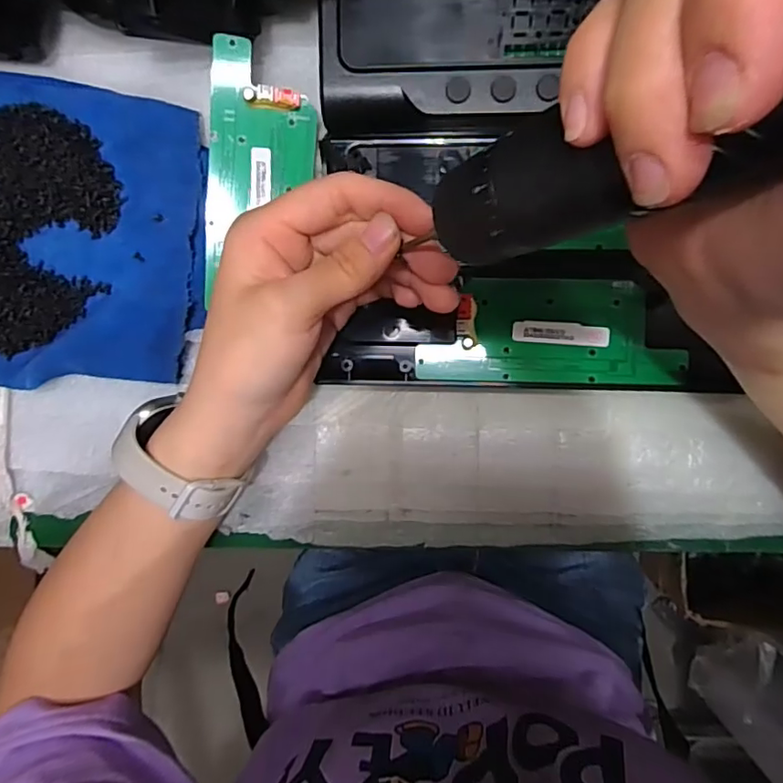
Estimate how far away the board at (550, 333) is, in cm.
28.4
